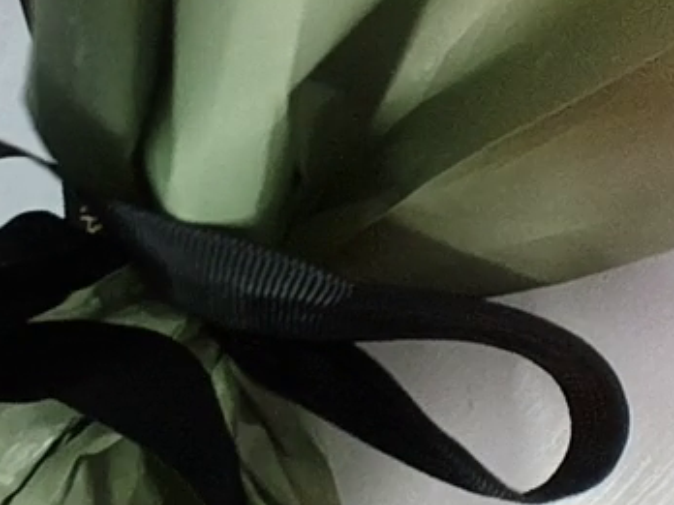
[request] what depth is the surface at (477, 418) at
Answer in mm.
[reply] 149 mm
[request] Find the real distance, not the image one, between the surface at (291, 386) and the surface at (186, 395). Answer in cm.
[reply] 1.8 cm
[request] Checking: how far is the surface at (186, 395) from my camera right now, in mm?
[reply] 96 mm
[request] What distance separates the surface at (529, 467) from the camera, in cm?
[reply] 14.7 cm
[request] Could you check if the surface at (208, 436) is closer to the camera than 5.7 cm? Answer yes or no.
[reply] no
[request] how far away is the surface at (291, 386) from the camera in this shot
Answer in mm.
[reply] 105 mm
